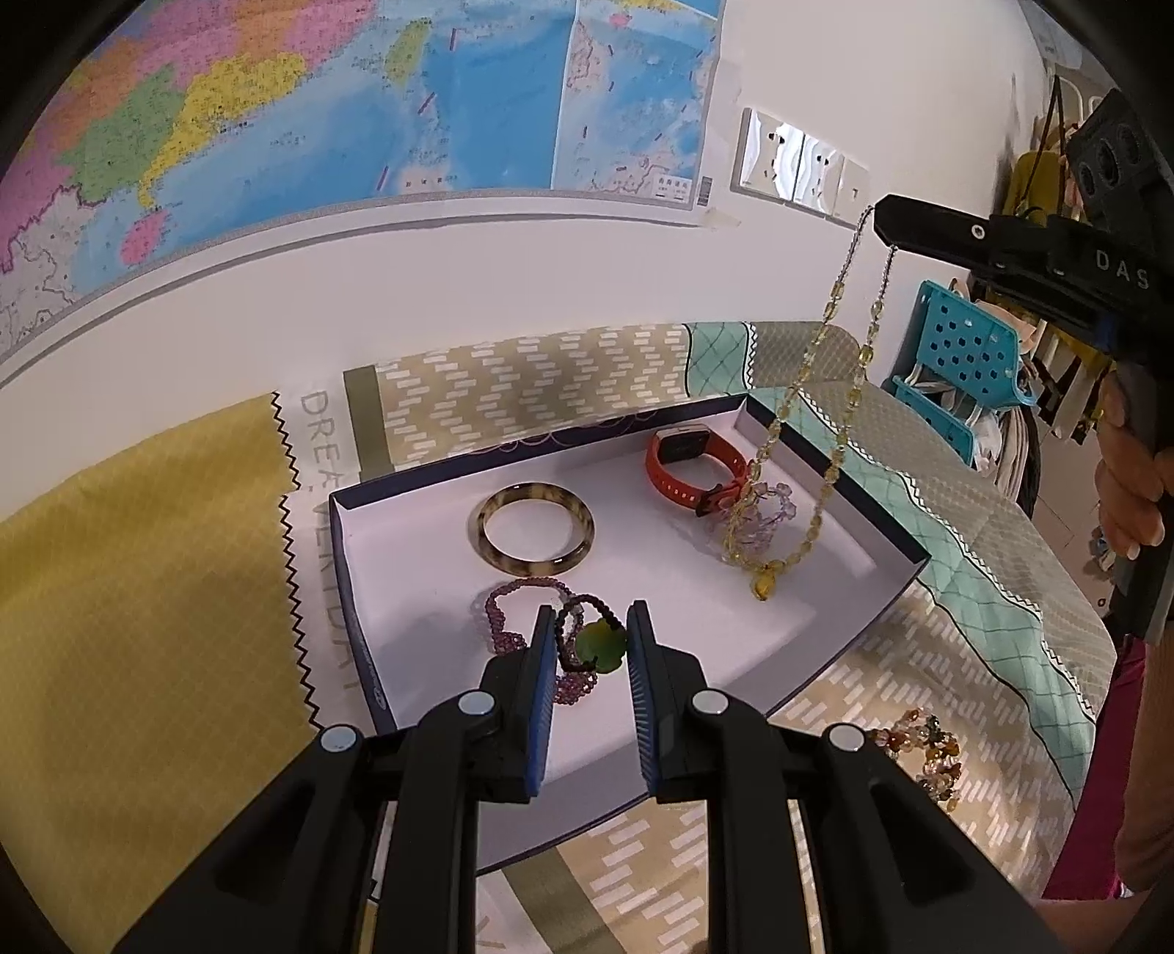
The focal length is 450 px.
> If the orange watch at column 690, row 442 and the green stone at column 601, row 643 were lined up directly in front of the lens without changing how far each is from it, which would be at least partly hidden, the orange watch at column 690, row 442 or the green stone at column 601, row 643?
The orange watch.
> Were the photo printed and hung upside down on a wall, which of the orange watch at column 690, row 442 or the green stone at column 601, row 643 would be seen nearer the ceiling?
The green stone.
